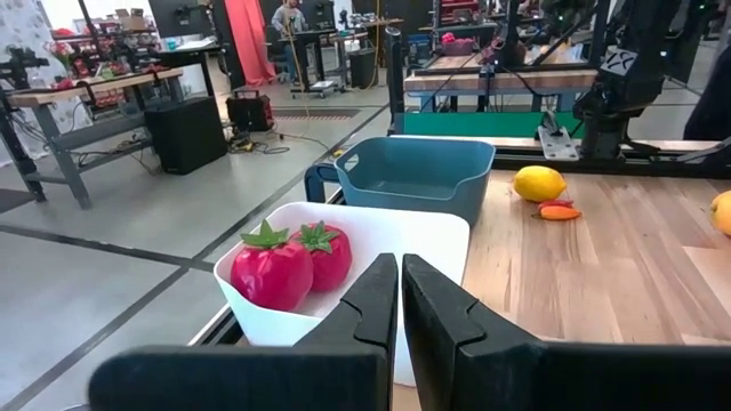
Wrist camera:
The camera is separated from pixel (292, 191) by 284.6 cm.
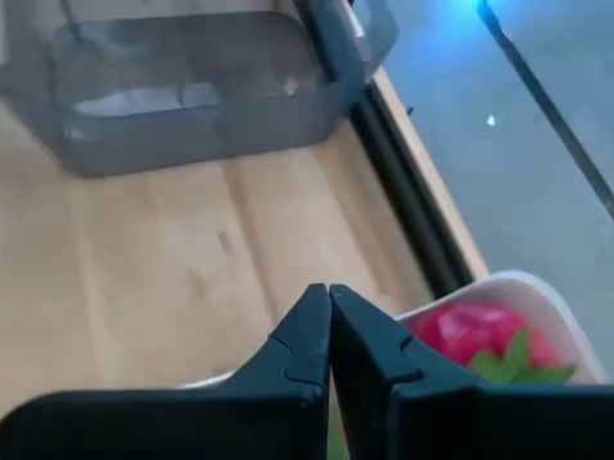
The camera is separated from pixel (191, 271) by 22.8 cm.
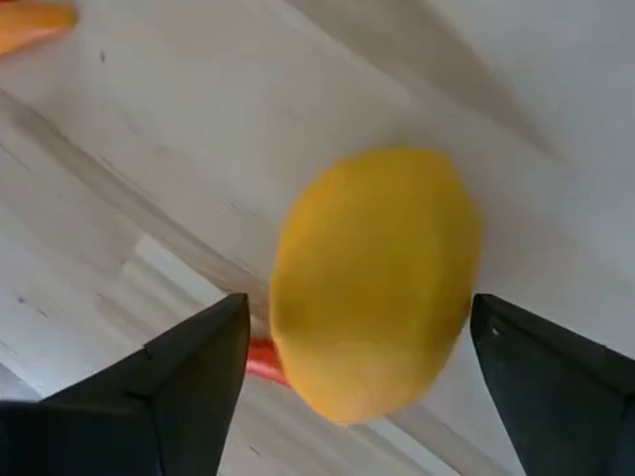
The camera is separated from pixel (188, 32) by 14.6 cm.
